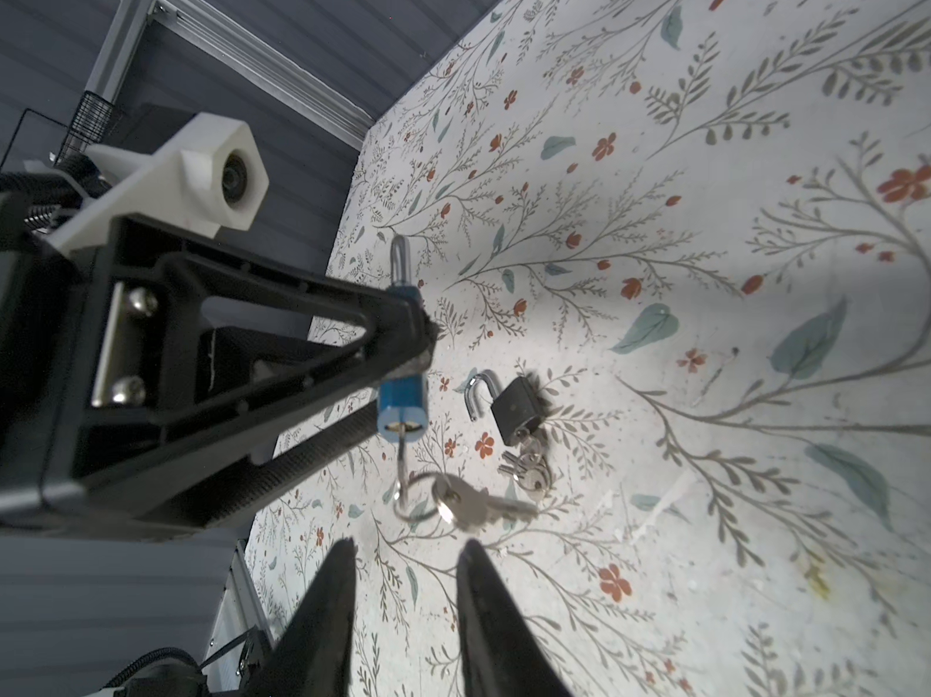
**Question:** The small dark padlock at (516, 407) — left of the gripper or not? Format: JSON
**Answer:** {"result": false}

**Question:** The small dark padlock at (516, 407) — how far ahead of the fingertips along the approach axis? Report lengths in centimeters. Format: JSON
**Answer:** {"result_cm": 13.5}

